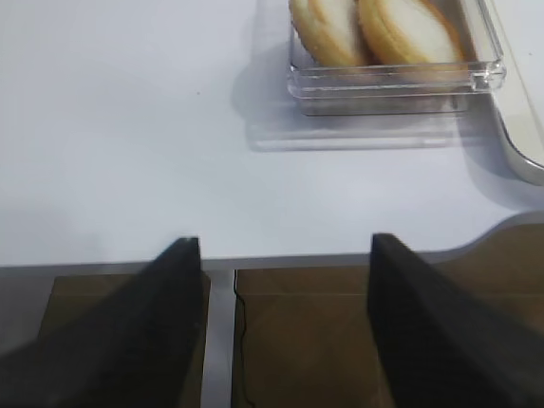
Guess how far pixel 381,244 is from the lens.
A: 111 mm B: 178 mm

A

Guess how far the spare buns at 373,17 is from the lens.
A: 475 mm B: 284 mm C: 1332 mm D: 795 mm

B

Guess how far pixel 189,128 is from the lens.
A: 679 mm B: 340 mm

B

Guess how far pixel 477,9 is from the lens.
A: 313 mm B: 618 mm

A

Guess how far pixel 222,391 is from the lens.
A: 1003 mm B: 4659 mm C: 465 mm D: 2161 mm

A

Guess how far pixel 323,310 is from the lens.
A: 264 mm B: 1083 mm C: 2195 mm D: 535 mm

B

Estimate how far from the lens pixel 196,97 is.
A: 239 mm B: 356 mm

B

